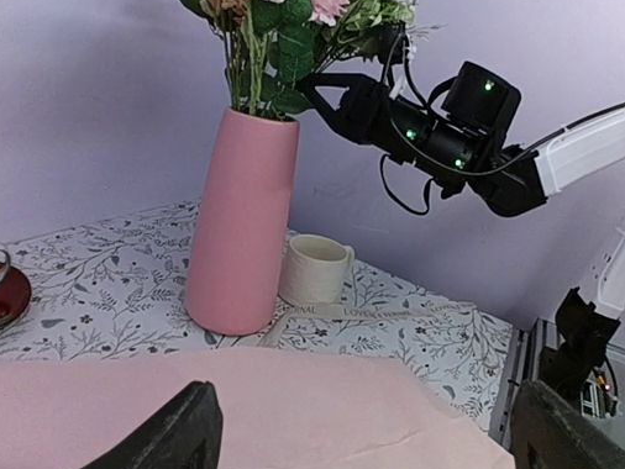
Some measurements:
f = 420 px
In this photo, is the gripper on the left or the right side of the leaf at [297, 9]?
right
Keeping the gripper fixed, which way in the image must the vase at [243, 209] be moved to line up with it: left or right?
right
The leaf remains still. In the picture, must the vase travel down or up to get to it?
up
